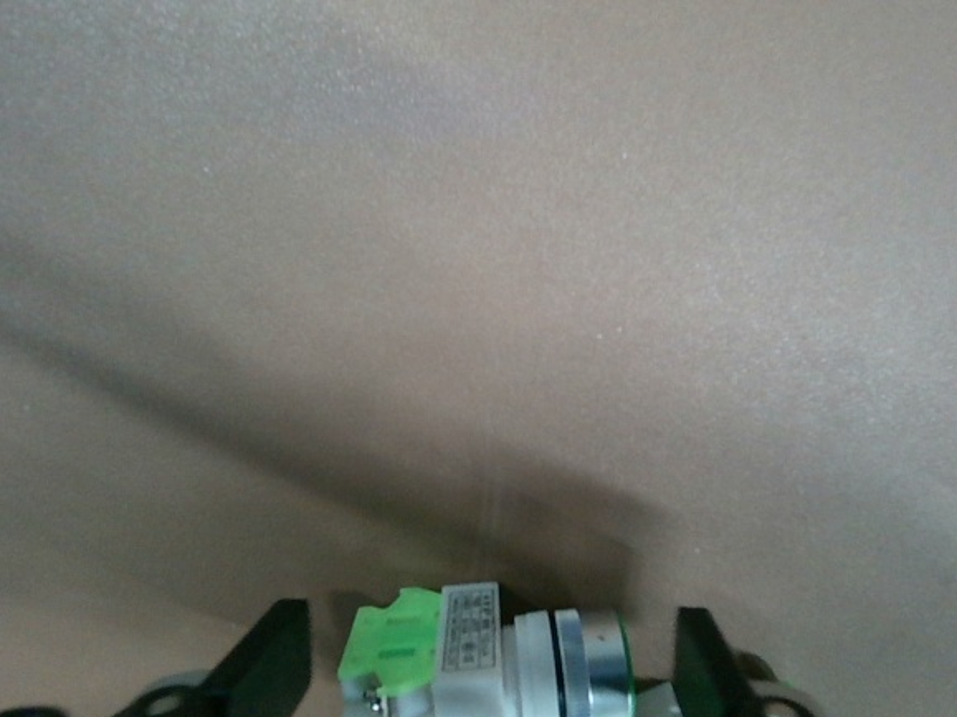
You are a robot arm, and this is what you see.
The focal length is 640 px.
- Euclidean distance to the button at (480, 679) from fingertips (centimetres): 3.9
